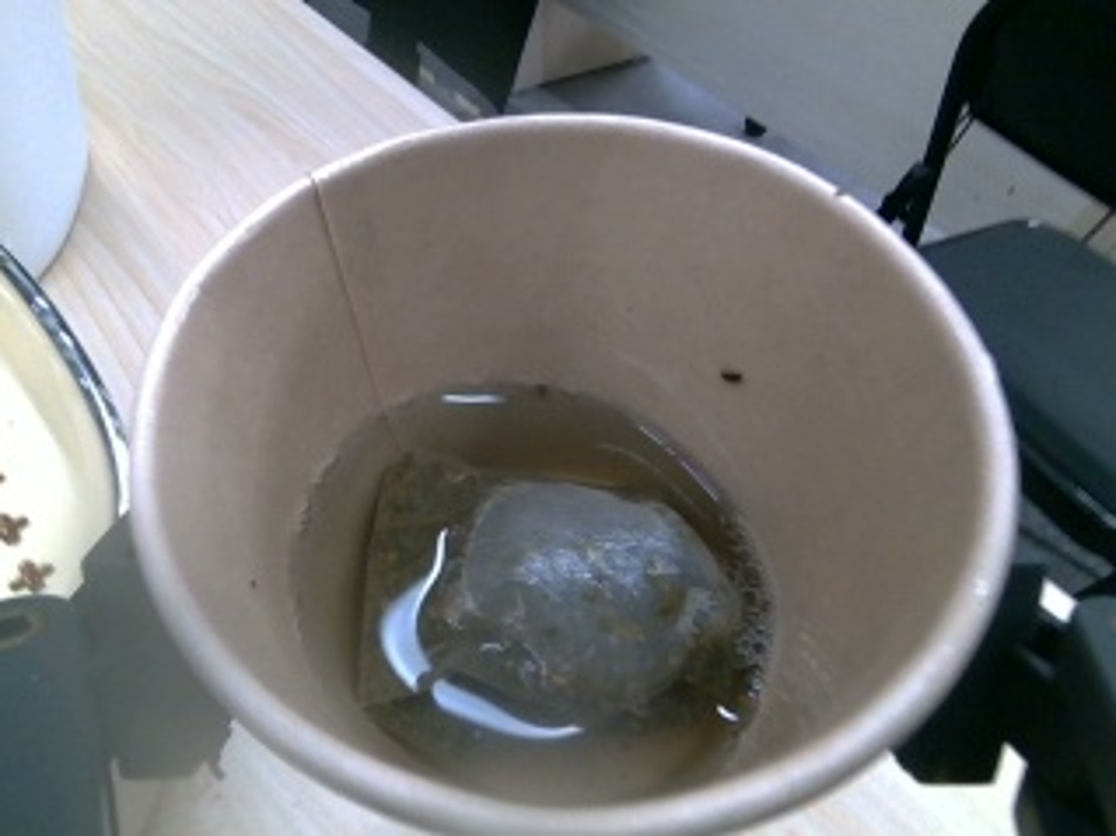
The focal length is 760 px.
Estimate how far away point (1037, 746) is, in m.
0.067
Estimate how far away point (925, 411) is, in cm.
7.5
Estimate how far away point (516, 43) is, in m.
1.427
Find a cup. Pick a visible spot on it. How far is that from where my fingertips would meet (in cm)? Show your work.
Where the fingertips would meet: at (513, 463), depth ≈ 11.2 cm
Cup: at (606, 257), depth ≈ 10.6 cm
Forward = object depth − fingertip depth = 10.6 − 11.2 = -0.6 cm
Right of the fingertips ≈ 1.2 cm
Down from the fingertips ≈ -2.9 cm
Distance = √(forward² + right² + down²) = √((-0.6)² + 1.2² + (-2.9)²) = 3.2 cm
